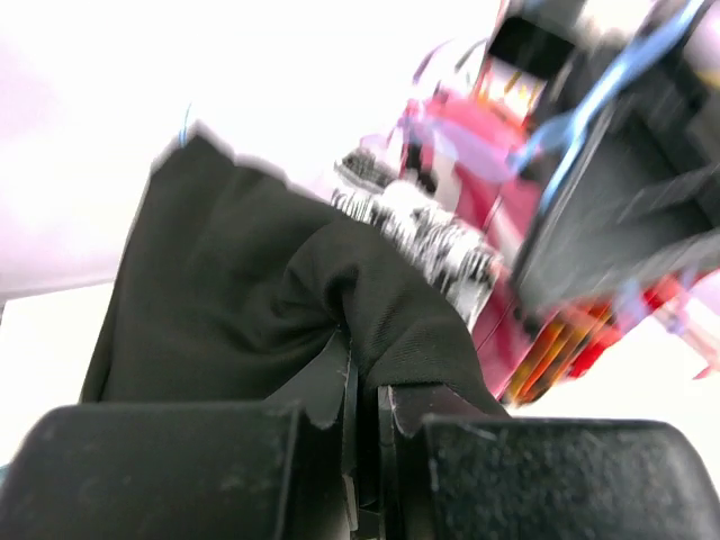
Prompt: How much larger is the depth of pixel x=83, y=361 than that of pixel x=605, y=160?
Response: ~40.6 centimetres

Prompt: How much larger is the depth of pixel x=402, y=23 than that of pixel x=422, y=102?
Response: ~8.5 centimetres

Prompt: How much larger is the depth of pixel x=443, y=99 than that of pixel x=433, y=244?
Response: ~10.1 centimetres

